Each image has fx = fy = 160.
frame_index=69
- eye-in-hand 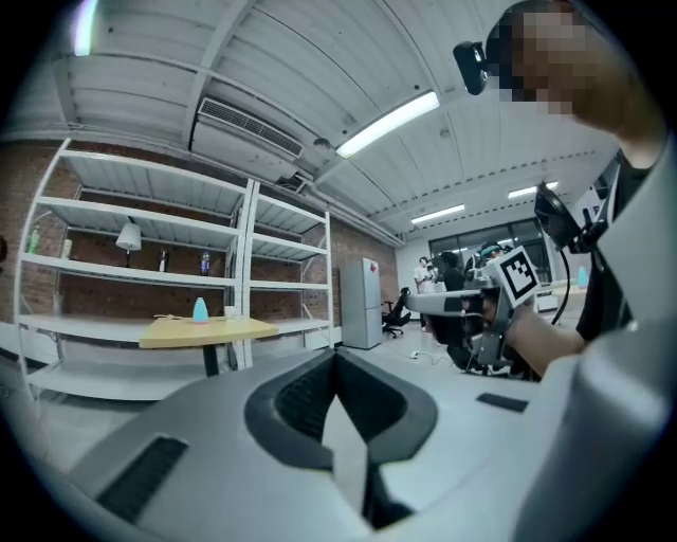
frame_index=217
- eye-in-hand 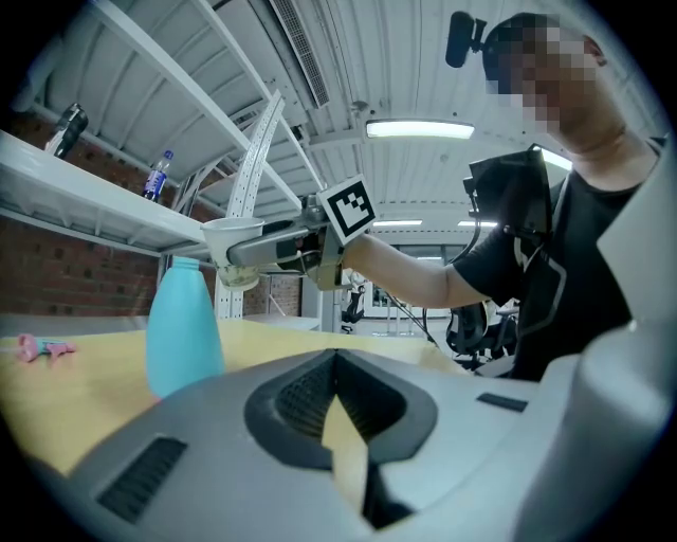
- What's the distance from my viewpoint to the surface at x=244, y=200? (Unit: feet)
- 1.8 feet
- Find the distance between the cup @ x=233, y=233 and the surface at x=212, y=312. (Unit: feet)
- 0.3 feet
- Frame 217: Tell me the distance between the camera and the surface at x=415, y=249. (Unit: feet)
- 15.2 feet
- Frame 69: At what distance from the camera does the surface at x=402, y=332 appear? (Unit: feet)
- 10.5 feet
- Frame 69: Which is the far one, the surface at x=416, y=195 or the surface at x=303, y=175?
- the surface at x=416, y=195
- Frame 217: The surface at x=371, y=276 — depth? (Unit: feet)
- 0.9 feet
